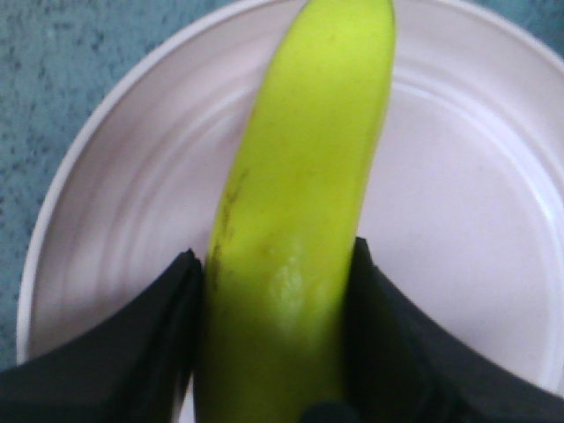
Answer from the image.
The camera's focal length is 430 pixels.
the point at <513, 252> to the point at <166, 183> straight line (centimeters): 12.7
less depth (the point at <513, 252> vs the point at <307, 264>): point at <307, 264>
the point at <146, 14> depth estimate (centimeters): 16.4
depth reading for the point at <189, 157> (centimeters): 15.1
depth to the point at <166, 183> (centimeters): 14.8
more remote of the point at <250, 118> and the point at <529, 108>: point at <529, 108>
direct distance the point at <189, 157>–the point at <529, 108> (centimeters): 12.1
